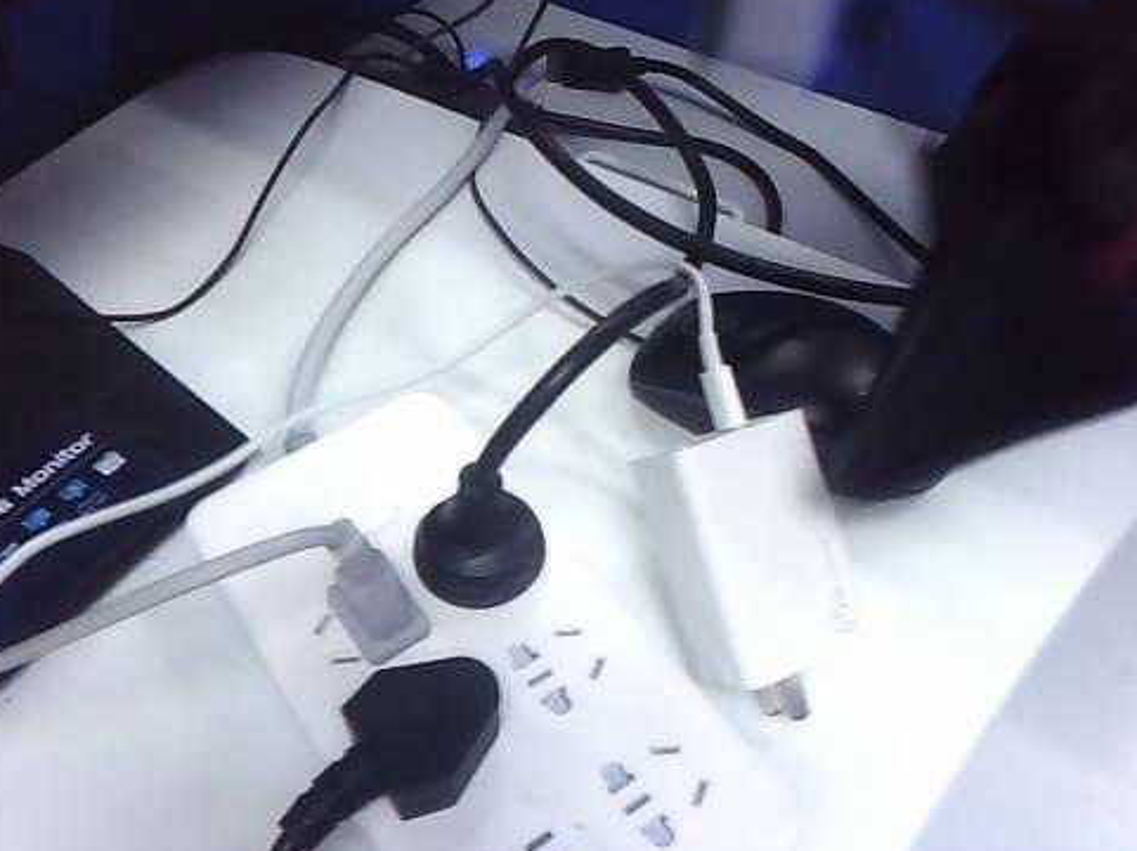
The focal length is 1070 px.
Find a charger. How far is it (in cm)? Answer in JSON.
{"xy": [741, 516], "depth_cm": 29.5}
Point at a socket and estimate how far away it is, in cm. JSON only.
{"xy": [620, 823], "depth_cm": 26.4}
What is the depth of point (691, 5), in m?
0.635
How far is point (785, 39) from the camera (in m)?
0.201
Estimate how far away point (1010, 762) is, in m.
0.357
